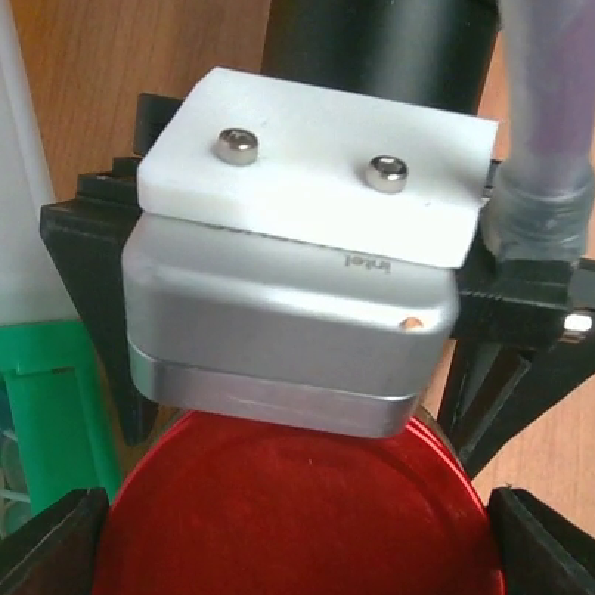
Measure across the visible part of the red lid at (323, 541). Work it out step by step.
True span ≈ 5.7 cm
Edge pixels: (102, 541), (493, 541)
Span in the image = 493 − 102 = 391 px
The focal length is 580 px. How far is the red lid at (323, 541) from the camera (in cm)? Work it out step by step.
Distance = focal length × true span ÷ span in the image = 580 × 5.7 ÷ 391 = 8.5 cm
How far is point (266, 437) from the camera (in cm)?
8.4
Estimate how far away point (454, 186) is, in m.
0.075
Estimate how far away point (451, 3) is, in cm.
11.7
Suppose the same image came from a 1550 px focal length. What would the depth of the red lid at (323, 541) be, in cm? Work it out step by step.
Distance = focal length × true span ÷ span in the image = 1550 × 5.7 ÷ 391 = 22.6 cm
